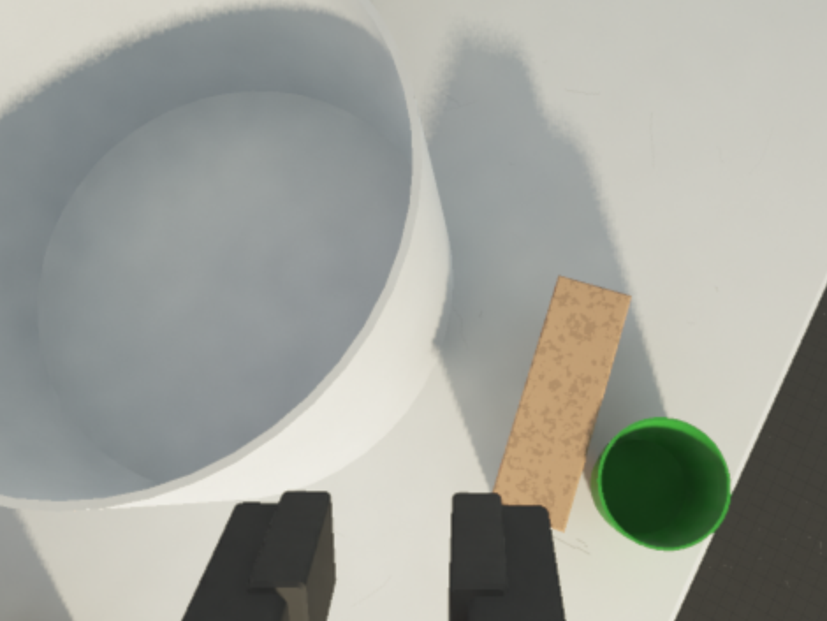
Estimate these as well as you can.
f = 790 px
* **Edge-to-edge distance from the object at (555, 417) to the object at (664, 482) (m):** 0.004
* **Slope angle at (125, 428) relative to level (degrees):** 0
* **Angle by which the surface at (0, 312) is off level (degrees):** 89
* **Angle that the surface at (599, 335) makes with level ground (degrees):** 0
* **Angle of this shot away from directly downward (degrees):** 16
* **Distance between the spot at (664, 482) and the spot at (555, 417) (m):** 0.071
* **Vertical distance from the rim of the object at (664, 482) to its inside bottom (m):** 0.058
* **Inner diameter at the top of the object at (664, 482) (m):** 0.039
